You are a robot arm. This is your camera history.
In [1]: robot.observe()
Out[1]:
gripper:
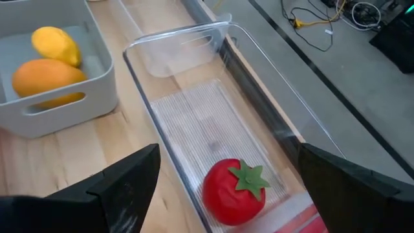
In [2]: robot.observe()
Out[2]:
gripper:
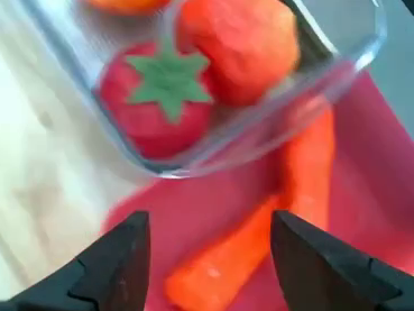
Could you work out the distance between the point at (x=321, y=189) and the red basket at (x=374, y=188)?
6.3 centimetres
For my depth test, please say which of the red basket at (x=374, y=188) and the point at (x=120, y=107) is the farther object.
the red basket at (x=374, y=188)
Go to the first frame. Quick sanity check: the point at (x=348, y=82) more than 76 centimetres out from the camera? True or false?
true
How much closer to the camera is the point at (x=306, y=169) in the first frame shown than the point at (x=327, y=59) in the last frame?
17.9 centimetres
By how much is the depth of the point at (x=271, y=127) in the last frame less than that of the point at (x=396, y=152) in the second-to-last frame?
128.1 centimetres
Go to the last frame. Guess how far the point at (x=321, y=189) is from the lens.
23.0 centimetres
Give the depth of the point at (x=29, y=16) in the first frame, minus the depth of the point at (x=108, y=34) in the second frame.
5.1 centimetres
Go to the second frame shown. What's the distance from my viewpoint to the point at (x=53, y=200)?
22.2 centimetres
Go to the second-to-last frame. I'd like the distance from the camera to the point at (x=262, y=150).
30.5 centimetres
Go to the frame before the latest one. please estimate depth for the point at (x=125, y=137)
27.7 centimetres
